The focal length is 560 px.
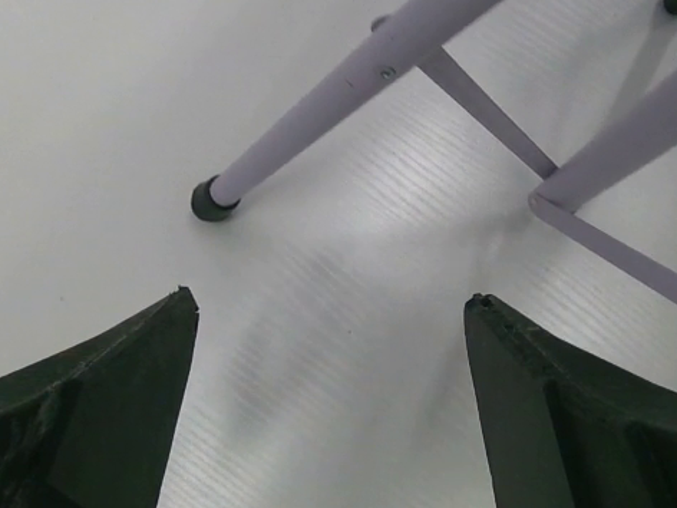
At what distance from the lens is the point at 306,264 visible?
0.275 m

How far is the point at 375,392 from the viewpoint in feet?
0.865

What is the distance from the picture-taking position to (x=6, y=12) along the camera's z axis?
297 millimetres

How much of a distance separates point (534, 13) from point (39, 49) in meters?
0.269

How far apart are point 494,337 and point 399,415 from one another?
152 mm

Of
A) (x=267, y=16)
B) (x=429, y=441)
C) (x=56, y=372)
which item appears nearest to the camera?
(x=56, y=372)

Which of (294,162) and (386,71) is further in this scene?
(294,162)

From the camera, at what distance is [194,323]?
152 millimetres

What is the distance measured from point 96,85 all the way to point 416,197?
6.88 inches

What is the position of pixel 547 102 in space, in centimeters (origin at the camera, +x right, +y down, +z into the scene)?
(11.3, -8.2, 29.8)

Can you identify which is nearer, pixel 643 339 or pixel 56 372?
pixel 56 372

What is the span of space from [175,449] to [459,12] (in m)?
0.218

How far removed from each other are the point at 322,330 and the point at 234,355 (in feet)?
0.138

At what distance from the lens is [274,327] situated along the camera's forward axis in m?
0.268

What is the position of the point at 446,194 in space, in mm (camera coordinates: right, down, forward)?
(55, -30, 285)

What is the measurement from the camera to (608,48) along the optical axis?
1.007ft

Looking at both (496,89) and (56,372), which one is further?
(496,89)

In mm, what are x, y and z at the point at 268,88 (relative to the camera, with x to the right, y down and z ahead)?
(-36, -87, 293)

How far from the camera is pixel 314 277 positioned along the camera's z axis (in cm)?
27.4

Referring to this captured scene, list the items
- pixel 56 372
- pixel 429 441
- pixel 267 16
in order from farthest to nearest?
pixel 267 16, pixel 429 441, pixel 56 372

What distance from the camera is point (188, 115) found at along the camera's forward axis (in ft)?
0.947

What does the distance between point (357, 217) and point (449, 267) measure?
5.2cm

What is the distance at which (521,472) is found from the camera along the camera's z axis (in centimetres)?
10.3
